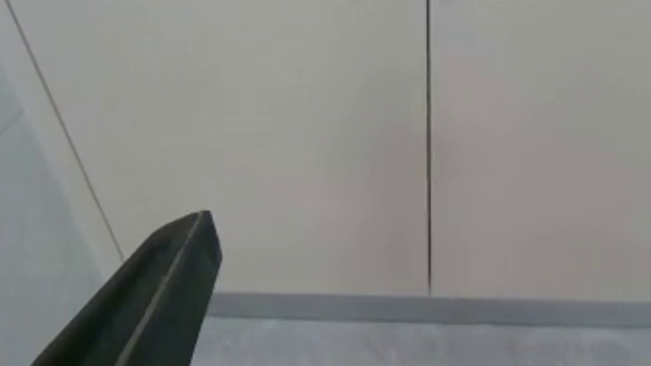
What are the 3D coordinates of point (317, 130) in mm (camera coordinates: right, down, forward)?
(-7, -56, 733)

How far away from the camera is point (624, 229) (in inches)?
29.60

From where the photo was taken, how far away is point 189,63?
0.706 m

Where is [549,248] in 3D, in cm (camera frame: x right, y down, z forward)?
(28.7, 8.3, 79.1)

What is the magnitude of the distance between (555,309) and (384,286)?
0.278 metres

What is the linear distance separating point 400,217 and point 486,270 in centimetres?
14.5

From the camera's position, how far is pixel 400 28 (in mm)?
646

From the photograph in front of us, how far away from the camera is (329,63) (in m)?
0.681

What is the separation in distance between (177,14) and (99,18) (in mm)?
80

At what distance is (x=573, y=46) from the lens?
0.626 metres

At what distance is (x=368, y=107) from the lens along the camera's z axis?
70.5cm

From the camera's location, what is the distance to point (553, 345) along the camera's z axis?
0.914 m

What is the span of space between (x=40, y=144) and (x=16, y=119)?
0.043 metres

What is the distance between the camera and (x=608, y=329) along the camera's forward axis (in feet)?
3.025

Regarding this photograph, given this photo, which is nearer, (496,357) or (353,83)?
(353,83)

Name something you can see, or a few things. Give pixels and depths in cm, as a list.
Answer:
- double cabinet doors (429, 73): 67.1 cm

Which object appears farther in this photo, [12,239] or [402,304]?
[402,304]
